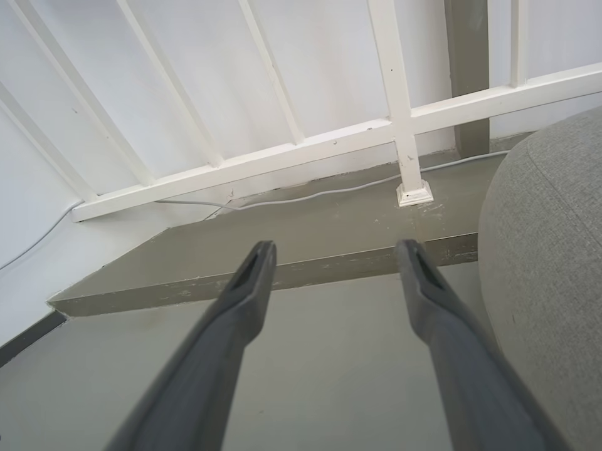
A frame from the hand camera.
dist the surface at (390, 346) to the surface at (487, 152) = 20 inches
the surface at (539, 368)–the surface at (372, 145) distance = 18 inches
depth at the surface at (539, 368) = 8 inches
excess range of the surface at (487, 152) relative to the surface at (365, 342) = 7 inches
